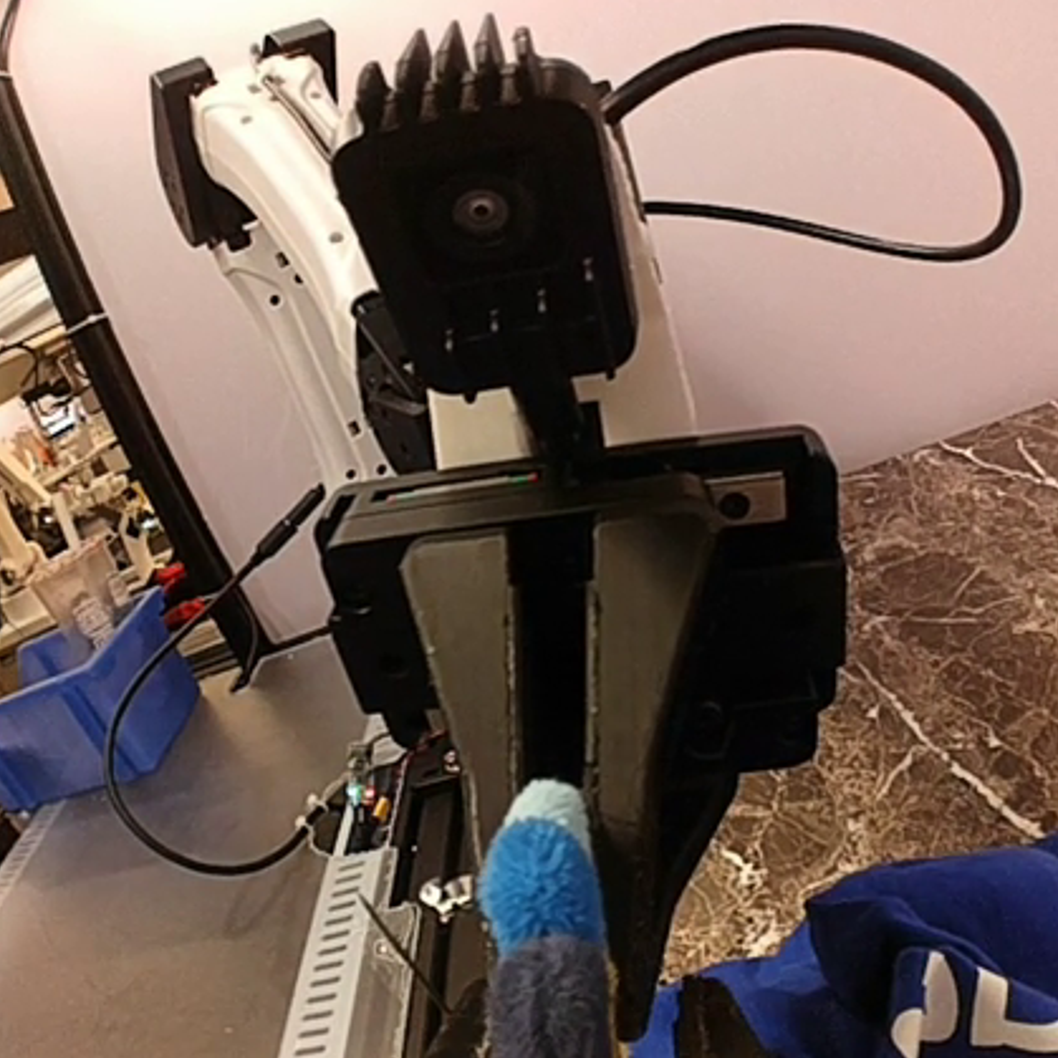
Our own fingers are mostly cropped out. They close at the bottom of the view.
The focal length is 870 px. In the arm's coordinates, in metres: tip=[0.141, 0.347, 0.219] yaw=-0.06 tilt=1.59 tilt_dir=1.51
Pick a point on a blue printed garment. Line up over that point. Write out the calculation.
Blue printed garment: pixel (1018, 1008)
Where the gripper would land: (599, 1013)
Offset right in the picture ≈ 0.064 m
Offset up in the picture ≈ 0.032 m
Picture right, in the arm's axes = (cos(yaw), sin(yaw)) = (cos(-0.06), sin(-0.06)) = (0.998, -0.060)
Picture up, in the arm's axes = (-sin(yaw), cos(yaw)) = (0.060, 0.998)
Move = offset right × picture right + offset up × picture up = 0.064 × (0.998, -0.060) + 0.032 × (0.060, 0.998) = (0.066, 0.028) m
Goal = tip + move = (0.141, 0.347) + (0.066, 0.028) = (0.207, 0.375) m
Distance to move = √(0.066² + 0.028²) = 0.072 m
Lined up before moving (within 0.02 m)? 0.072 ≥ 0.02, so no
